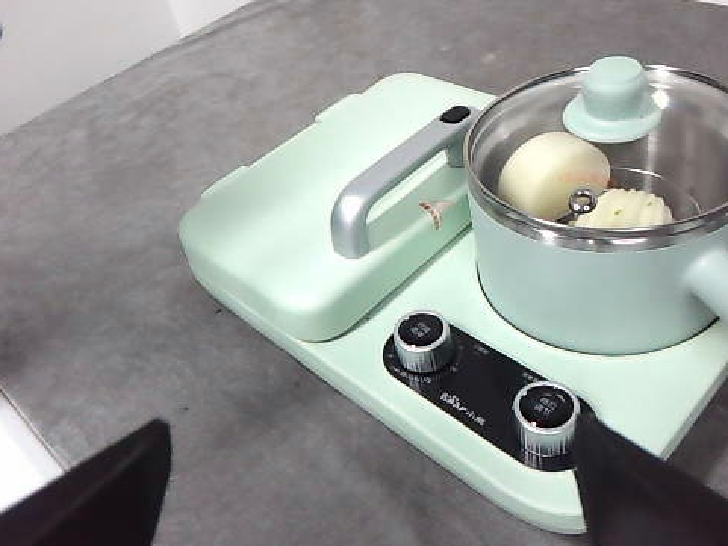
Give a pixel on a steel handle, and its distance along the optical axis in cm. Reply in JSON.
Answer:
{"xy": [383, 188], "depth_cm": 42.4}

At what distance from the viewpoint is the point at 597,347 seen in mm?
378

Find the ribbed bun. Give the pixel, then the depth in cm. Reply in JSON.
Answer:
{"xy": [628, 204], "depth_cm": 36.2}

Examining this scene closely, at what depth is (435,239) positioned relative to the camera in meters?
0.456

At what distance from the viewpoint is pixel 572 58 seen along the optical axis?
72.3cm

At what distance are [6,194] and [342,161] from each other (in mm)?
434

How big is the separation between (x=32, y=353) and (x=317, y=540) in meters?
0.300

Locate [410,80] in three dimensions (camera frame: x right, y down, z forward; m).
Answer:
(0.039, -0.161, 0.573)

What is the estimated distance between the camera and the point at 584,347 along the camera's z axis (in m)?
0.380

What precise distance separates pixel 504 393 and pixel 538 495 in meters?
0.060

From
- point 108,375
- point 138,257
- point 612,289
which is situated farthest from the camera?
point 138,257

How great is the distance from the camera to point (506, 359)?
389 mm

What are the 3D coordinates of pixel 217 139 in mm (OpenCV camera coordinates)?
(-159, -144, 740)

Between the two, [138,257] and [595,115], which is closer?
[595,115]

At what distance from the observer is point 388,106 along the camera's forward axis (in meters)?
0.551

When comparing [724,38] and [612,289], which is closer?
[612,289]

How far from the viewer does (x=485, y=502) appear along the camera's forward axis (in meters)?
0.388

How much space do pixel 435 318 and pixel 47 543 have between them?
0.323 meters

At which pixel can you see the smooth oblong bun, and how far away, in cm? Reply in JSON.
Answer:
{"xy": [553, 170], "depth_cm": 40.4}

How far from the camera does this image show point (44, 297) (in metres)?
0.600
